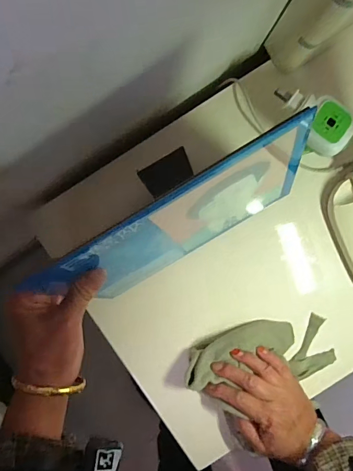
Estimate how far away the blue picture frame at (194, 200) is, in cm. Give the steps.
Endpoints: (19, 290), (315, 107)
True size ≈ 32.3 cm
Size in pixels = √((315 − 19)² + (290 − 107)²) = 348 px
Focal length ≈ 370 px
Distance from the camera = focal length × true size ÷ size in pixels = 370 × 32.3 ÷ 348 = 34.3 cm
